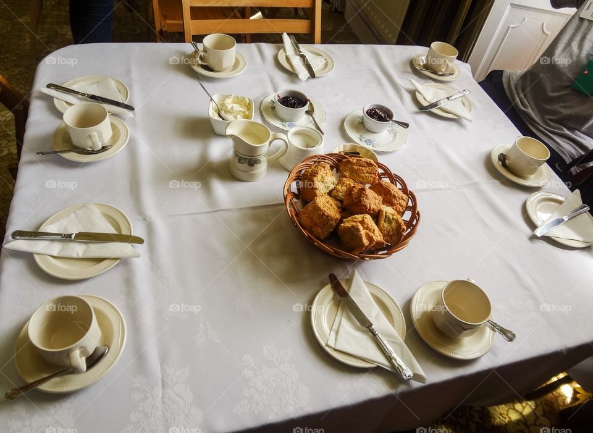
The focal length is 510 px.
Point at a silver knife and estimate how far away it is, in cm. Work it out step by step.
Position in the image: (77, 237)
Endpoints: (12, 235), (142, 239)
Apparent size = sqrt((142 - 12)**2 + (239 - 235)**2) = 130 px
Real size ~ 20.0 cm
Depth = focal length * real size / apparent size = 510 * 20.0 / 130 = 78.5 cm
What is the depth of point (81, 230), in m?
0.799
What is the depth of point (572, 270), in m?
0.895
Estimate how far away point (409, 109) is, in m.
1.157
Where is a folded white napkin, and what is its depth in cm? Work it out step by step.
Position in the image: (77, 248)
Endpoints: (4, 246), (136, 251)
Apparent size = sqrt((136 - 4)**2 + (251 - 246)**2) = 132 px
Real size ~ 20.2 cm
Depth = focal length * real size / apparent size = 510 * 20.2 / 132 = 78.0 cm
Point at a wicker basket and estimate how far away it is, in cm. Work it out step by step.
Position in the image: (333, 243)
Endpoints: (284, 185), (415, 232)
Apparent size = sqrt((415 - 284)**2 + (232 - 185)**2) = 139 px
Real size ~ 23.4 cm
Depth = focal length * real size / apparent size = 510 * 23.4 / 139 = 85.9 cm
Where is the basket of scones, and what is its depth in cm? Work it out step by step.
Position in the image: (351, 206)
Endpoints: (285, 183), (415, 231)
Apparent size = sqrt((415 - 285)**2 + (231 - 183)**2) = 139 px
Real size ~ 22.9 cm
Depth = focal length * real size / apparent size = 510 * 22.9 / 139 = 84.0 cm
